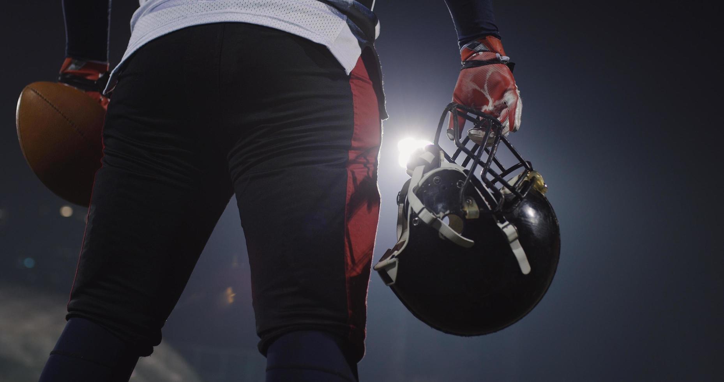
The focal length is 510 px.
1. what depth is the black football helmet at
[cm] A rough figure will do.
61
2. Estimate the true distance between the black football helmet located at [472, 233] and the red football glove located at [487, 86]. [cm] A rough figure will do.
24
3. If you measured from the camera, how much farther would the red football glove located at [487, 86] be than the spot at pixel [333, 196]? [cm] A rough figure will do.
18
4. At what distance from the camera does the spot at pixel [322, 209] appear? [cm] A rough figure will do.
54
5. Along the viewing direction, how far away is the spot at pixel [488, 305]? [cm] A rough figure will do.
61
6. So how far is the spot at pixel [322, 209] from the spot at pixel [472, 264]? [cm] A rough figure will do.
20
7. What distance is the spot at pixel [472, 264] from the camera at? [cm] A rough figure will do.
60
